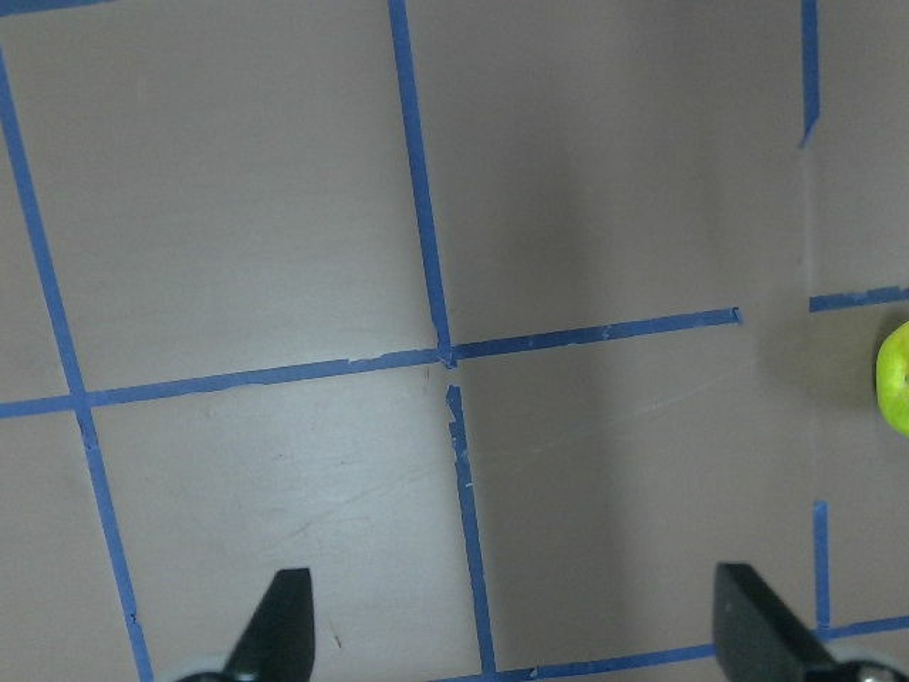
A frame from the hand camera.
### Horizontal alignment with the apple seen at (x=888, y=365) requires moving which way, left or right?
right

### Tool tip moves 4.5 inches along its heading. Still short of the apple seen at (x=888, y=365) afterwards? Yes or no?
yes

